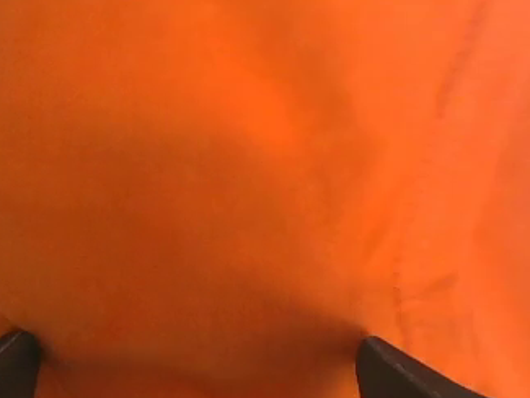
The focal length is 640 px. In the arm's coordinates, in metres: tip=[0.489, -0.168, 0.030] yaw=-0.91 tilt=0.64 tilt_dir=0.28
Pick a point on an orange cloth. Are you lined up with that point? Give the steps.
Orange cloth: at (204, 131)
Going straight down, the gripper lands at: (191, 349)
Gap right in the picture ≈ 0.003 m
Gap up in the picture ≈ 0.050 m
Picture right, in the arm's axes = (cos(yaw), sin(yaw)) = (cos(-0.91), sin(-0.91)) = (0.614, -0.790)
Picture up, in the arm's axes = (-sin(yaw), cos(yaw)) = (0.790, 0.614)
Move = gap right * picture right + gap up * picture up = 0.003 * (0.614, -0.790) + 0.050 * (0.790, 0.614) = (0.041, 0.028) m
Goal = tip + move = (0.489, -0.168) + (0.041, 0.028) = (0.530, -0.140) m
Distance to move = sqrt(0.041^2 + 0.028^2) = 0.050 m
Lined up (within 0.02 m)? 0.050 >= 0.02, so no
